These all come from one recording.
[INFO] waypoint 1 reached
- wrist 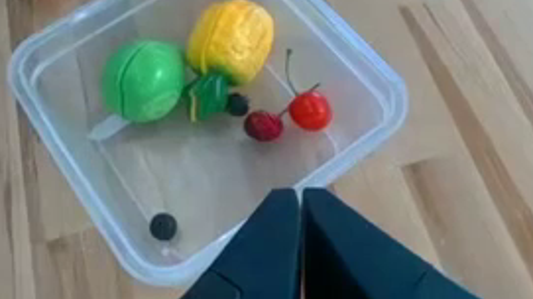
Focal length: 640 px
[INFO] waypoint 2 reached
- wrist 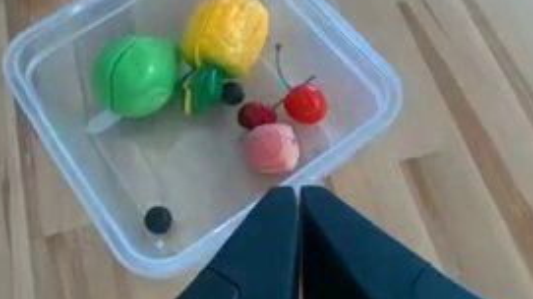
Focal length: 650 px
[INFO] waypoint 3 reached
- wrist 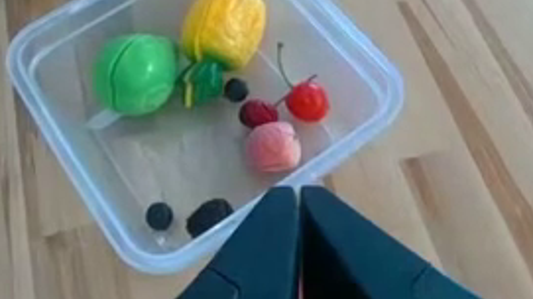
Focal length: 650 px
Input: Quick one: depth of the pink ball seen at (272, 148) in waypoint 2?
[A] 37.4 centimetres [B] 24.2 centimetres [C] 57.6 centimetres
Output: A
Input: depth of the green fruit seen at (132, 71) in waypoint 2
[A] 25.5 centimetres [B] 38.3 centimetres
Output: B
